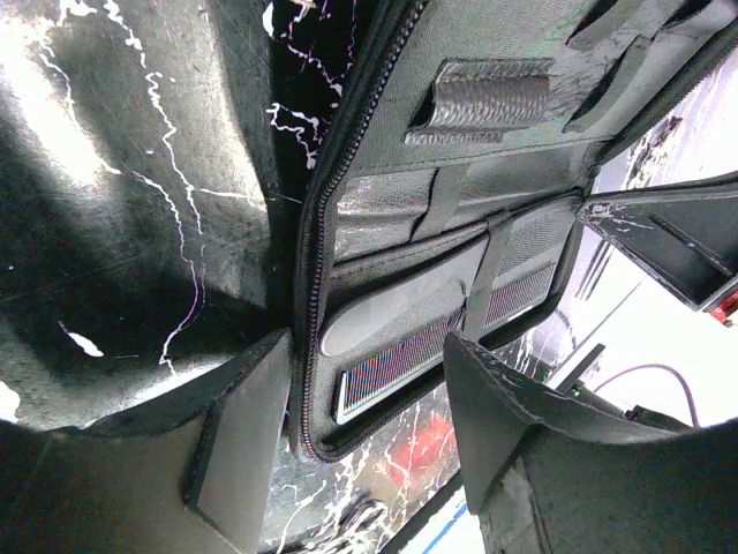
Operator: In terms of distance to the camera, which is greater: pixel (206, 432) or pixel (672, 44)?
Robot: pixel (672, 44)
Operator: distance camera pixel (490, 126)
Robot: 136 millimeters
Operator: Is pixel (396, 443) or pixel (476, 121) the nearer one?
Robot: pixel (476, 121)
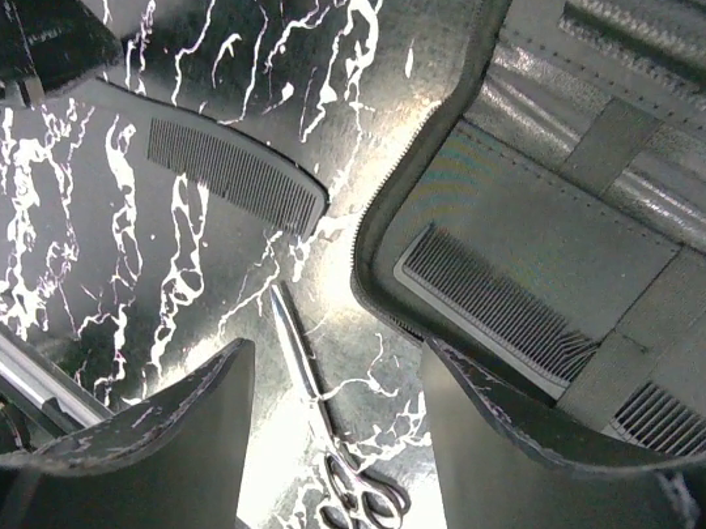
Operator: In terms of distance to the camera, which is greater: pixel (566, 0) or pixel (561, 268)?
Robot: pixel (561, 268)
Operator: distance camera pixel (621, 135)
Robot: 179 millimeters
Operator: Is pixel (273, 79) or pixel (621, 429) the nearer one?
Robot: pixel (621, 429)
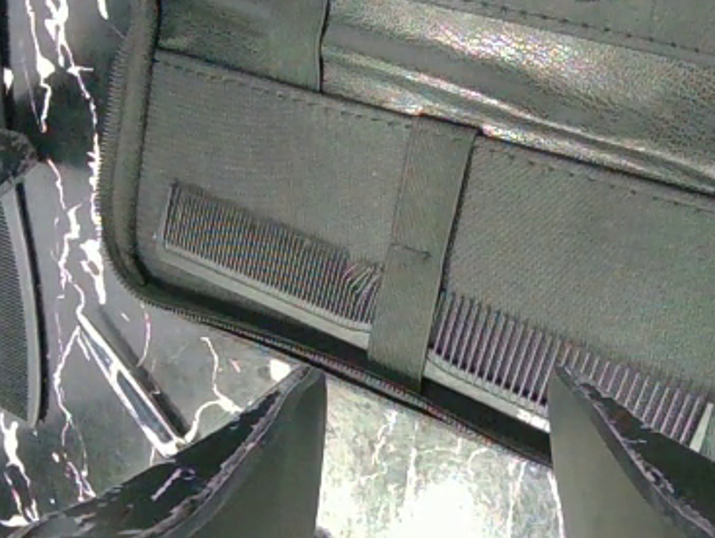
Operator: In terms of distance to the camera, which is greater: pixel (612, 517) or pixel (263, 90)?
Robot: pixel (263, 90)
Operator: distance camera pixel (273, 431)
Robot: 110 millimeters
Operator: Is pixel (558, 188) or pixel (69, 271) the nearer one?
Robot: pixel (558, 188)
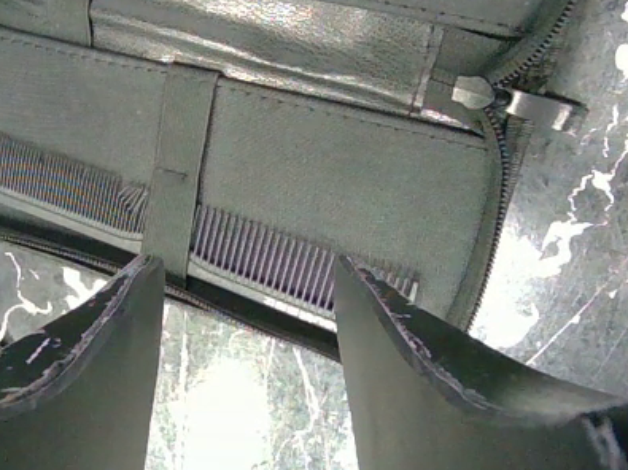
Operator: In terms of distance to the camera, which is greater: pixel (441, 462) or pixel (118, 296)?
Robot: pixel (118, 296)
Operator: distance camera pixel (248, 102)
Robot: 204 millimeters
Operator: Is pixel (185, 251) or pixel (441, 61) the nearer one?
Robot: pixel (441, 61)
